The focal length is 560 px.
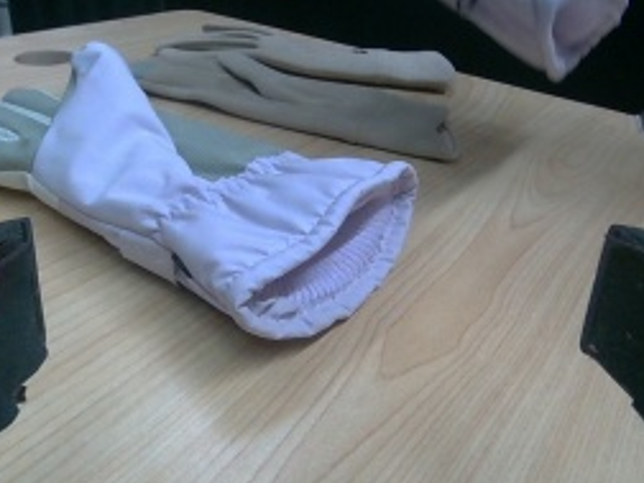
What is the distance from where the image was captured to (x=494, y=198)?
0.301m

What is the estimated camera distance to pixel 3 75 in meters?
0.392

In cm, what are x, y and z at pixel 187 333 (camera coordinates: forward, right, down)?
(18.8, -4.6, 3.2)

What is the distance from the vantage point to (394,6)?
0.635 m

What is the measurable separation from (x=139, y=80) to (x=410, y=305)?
264 millimetres

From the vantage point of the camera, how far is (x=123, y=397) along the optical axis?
0.161 m

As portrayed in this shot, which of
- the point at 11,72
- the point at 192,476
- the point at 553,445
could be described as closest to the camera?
the point at 192,476

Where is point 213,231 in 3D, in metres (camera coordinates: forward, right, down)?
(0.181, -0.036, -0.003)

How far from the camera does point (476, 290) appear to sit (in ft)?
0.754

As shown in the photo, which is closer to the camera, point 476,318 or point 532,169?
point 476,318

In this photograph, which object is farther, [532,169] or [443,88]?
[443,88]

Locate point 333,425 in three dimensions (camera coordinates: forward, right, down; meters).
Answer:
(0.164, 0.003, 0.053)

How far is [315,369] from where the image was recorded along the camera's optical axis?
0.182m

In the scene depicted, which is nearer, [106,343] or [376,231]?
[106,343]

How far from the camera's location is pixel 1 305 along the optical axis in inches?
2.88

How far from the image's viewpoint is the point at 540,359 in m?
0.200

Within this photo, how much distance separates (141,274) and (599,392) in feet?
0.538

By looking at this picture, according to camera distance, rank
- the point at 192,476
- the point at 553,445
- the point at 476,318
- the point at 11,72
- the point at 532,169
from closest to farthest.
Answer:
the point at 192,476, the point at 553,445, the point at 476,318, the point at 532,169, the point at 11,72

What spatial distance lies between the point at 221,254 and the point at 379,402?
67mm

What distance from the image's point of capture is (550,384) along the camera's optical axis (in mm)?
190

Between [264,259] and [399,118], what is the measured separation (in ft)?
0.789

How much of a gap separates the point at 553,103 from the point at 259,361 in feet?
1.208

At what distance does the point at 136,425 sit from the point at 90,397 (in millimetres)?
18
